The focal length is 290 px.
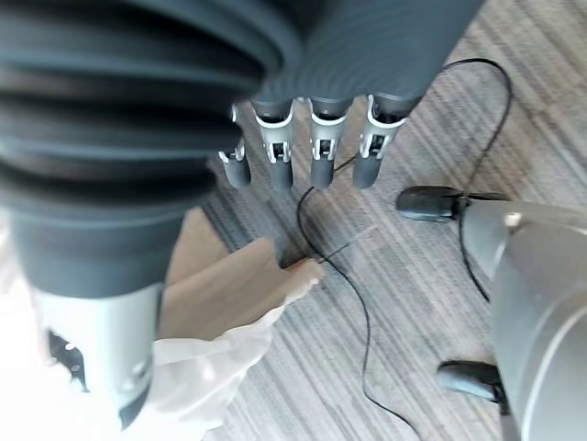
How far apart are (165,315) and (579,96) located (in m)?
0.772

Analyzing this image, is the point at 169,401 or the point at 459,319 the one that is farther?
the point at 459,319

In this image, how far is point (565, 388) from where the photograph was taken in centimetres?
16.7

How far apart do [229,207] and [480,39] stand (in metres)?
0.644

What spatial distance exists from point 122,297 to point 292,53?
73 millimetres

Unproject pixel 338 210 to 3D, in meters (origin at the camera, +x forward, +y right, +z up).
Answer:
(0.675, 0.139, 0.054)

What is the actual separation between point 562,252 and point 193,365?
39.1 centimetres

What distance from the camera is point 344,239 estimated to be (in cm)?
68.2

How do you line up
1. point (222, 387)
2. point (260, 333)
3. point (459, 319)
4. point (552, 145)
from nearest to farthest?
point (222, 387)
point (260, 333)
point (552, 145)
point (459, 319)

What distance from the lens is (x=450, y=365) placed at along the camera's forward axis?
0.631m

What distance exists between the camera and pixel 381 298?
2.200 ft

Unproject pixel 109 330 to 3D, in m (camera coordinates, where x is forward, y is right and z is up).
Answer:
(0.080, -0.047, -0.026)

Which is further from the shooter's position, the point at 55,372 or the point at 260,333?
the point at 260,333

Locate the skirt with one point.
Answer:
(230, 284)

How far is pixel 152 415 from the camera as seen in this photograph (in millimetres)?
323

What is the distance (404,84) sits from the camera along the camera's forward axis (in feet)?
0.287

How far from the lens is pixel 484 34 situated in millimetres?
530

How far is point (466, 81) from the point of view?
545 millimetres
